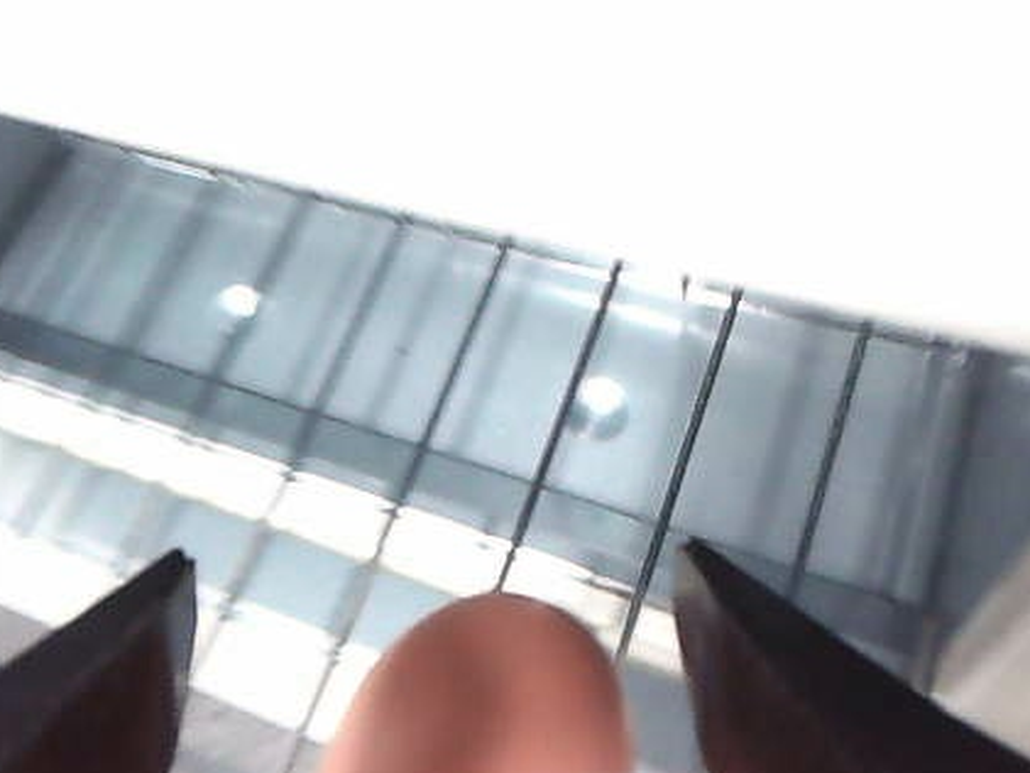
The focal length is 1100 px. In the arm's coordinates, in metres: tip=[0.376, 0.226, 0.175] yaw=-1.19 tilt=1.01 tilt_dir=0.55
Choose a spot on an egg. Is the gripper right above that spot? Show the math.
Egg: pixel (475, 766)
Where the gripper would land: (489, 656)
Offset right in the picture ~ -0.001 m
Offset up in the picture ~ -0.014 m
Picture right, in the arm's axes = (cos(yaw), sin(yaw)) = (cos(-1.19), sin(-1.19)) = (0.372, -0.928)
Picture up, in the arm's axes = (-sin(yaw), cos(yaw)) = (0.928, 0.372)
Move = offset right * picture right + offset up * picture up = -0.001 * (0.372, -0.928) + (-0.014) * (0.928, 0.372) = (-0.013, -0.004) m
New position = tip + move = (0.376, 0.226) + (-0.013, -0.004) = (0.363, 0.222) m
Distance to move = sqrt((-0.013)**2 + (-0.004)**2) = 0.014 m
Lined up (within 0.02 m)? 0.014 < 0.02, so yes
